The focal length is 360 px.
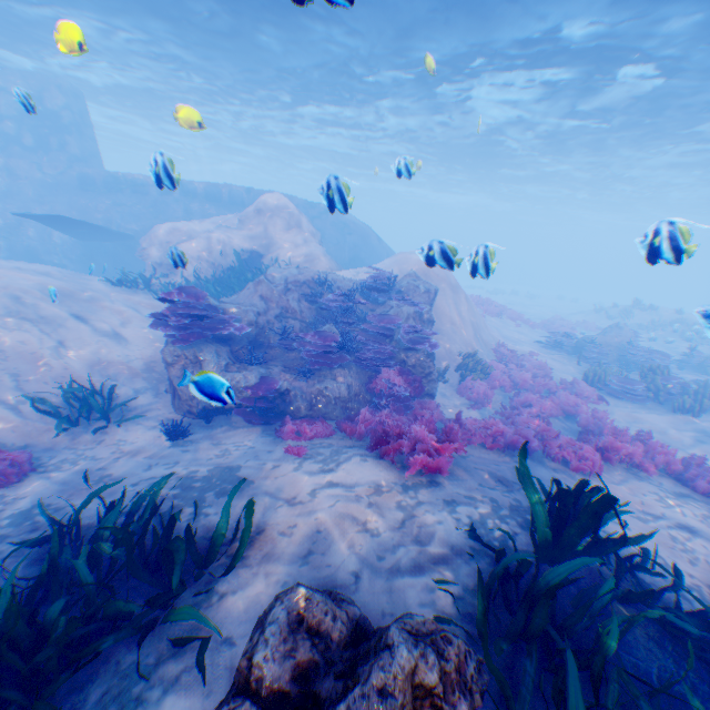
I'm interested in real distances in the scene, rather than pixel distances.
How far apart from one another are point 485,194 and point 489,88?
34.3m

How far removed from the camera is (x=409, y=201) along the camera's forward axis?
66.5 m

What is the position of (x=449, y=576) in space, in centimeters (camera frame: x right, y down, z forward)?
(98, 229, 368)

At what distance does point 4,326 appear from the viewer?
330 inches

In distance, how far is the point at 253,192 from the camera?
22.1m

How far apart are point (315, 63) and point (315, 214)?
25.6ft

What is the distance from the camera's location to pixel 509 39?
14273mm

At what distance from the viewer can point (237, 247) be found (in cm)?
1509

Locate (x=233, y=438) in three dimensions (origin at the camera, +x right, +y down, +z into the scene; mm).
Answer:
(-2489, 1716, 7273)

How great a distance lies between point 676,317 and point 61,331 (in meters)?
36.0

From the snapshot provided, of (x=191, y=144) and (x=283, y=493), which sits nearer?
(x=283, y=493)

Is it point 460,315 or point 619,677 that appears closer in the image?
point 619,677

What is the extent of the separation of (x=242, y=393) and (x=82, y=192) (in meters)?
20.1

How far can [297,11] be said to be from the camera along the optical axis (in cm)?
1417

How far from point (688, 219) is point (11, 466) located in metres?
71.0

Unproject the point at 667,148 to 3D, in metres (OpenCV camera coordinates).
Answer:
(21.03, -13.93, 23.91)

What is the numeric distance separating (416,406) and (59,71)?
32728 mm

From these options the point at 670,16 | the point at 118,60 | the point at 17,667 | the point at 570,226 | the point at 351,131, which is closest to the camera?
the point at 17,667

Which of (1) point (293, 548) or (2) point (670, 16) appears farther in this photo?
(2) point (670, 16)

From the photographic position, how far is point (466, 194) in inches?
2036

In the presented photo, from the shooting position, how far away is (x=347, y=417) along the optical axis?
772 centimetres

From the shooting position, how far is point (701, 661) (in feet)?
11.0

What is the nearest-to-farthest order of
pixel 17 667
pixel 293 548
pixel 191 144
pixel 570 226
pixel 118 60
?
pixel 17 667 → pixel 293 548 → pixel 118 60 → pixel 191 144 → pixel 570 226
